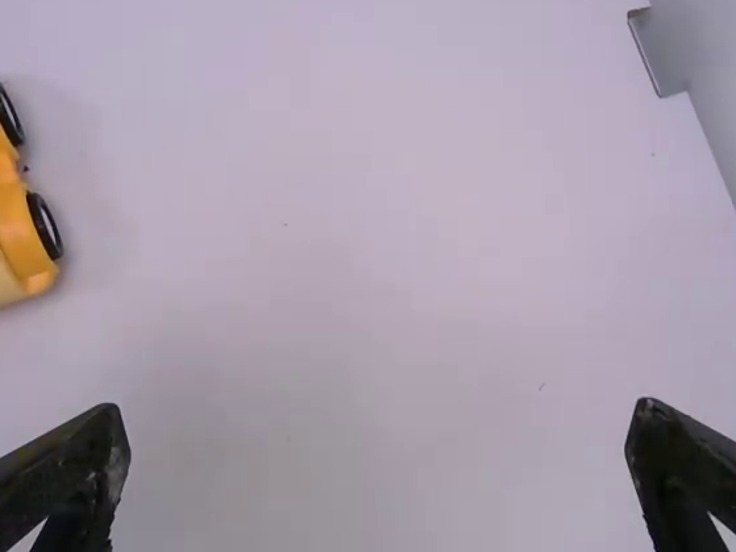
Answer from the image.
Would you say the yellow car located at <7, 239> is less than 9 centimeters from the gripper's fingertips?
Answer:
Nope.
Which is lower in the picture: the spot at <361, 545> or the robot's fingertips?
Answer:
The spot at <361, 545>.
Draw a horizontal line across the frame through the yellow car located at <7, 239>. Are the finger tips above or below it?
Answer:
Below.
